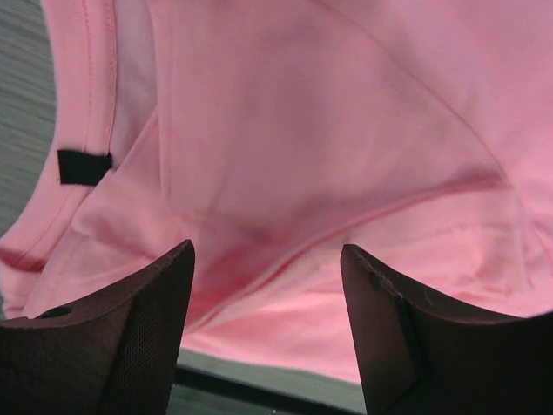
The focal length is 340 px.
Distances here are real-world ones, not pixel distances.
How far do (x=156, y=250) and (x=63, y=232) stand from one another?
4.7cm

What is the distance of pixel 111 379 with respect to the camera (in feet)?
0.232

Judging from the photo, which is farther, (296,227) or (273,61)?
(296,227)

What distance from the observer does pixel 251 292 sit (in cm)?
17.8

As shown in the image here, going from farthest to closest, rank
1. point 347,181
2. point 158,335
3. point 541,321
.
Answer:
point 347,181 → point 158,335 → point 541,321

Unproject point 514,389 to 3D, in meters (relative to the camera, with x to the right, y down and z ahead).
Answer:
(0.035, 0.027, 0.049)

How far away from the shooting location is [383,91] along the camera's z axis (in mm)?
137

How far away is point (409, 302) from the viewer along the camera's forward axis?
82 mm

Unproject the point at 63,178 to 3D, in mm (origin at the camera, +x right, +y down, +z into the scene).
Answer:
(-95, -13, 151)

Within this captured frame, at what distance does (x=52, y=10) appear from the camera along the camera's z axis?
12.2 cm

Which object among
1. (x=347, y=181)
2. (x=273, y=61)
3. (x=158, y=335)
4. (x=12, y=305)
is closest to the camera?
(x=158, y=335)

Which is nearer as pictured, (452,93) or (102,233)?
(452,93)

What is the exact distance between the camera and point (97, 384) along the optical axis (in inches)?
2.59

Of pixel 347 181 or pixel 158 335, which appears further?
pixel 347 181

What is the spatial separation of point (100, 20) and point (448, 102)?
5.43 inches

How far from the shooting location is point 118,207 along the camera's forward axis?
161 millimetres

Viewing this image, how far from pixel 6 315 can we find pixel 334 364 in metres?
0.188

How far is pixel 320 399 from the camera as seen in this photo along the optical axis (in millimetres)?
238

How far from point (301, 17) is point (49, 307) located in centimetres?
17.3

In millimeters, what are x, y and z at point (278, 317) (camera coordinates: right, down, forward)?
(1, 64, 197)

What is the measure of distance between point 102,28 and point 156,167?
0.056m

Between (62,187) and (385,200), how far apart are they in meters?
0.150

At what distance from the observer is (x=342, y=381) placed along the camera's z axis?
0.745ft
